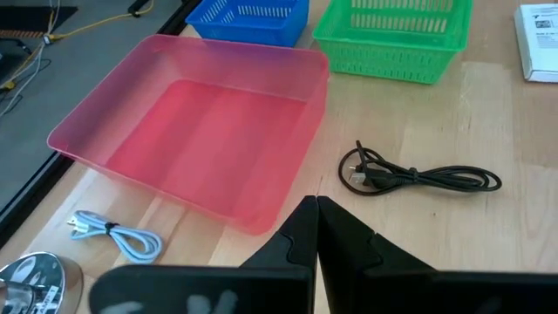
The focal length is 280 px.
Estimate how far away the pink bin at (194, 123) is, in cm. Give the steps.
Actual size ≈ 19.1 cm
Edge pixels: (159, 190), (220, 41)
Apparent size = √((220 − 159)² + (190 − 41)²) = 161 px
Distance from the camera = focal length × actual size / apparent size = 280 × 19.1 / 161 = 33.2 cm
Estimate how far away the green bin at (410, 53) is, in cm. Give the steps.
Actual size ≈ 14.4 cm
Edge pixels: (319, 41), (466, 41)
Apparent size = 466 − 319 = 147 px
Distance from the camera = focal length × actual size / apparent size = 280 × 14.4 / 147 = 27.4 cm
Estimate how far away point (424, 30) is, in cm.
35.7
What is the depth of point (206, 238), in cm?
26.9
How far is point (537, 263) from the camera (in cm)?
20.8
